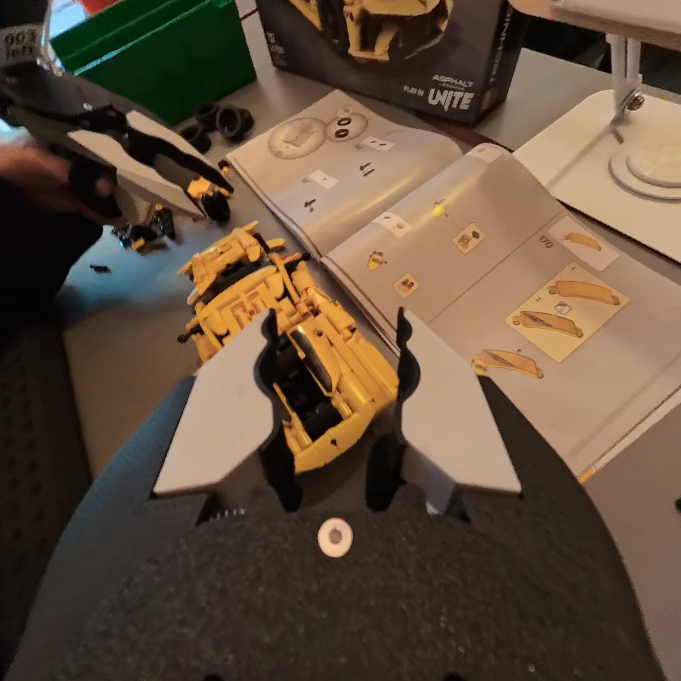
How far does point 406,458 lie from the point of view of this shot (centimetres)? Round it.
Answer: 7cm.
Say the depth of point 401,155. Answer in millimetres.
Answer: 312mm.
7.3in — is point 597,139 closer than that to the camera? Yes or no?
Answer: No.
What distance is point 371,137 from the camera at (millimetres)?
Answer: 359mm.
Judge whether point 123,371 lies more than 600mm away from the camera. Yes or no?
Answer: No.
